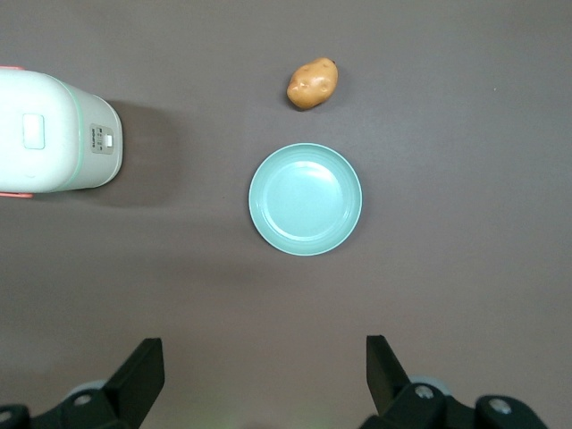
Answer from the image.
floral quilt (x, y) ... not found
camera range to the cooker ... 444 millimetres
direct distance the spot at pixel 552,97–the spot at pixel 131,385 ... 760 millimetres
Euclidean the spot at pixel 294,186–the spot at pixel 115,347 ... 468 millimetres
